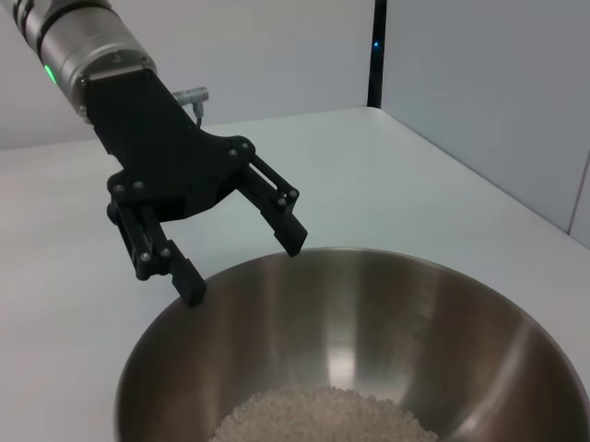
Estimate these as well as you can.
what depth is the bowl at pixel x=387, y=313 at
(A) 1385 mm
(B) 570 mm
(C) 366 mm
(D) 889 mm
(C) 366 mm
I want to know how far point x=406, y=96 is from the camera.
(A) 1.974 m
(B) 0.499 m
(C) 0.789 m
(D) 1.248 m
(C) 0.789 m
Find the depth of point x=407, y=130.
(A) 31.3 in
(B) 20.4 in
(A) 31.3 in
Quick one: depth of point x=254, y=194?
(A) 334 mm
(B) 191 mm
(A) 334 mm
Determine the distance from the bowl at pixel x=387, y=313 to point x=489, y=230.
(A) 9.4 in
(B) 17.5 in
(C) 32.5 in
(A) 9.4 in
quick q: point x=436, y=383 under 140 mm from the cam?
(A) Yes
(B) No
(B) No
